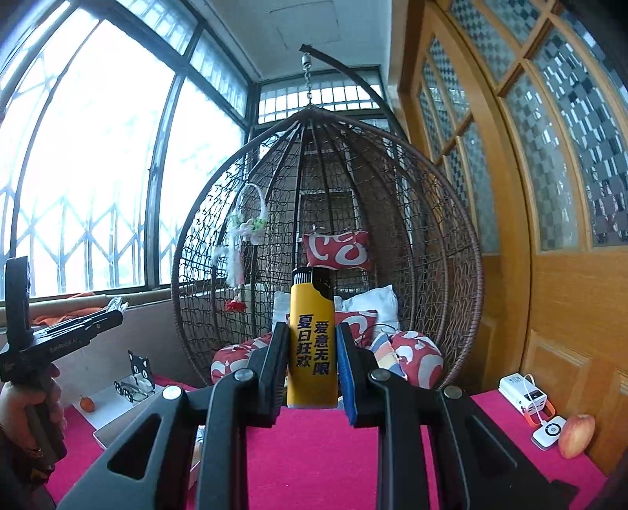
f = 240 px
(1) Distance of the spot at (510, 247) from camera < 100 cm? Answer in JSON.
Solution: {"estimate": true}
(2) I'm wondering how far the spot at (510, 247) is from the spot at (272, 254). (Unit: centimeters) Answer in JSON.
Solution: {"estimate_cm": 97}
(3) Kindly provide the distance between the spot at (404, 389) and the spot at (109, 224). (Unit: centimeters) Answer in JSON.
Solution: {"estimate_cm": 111}
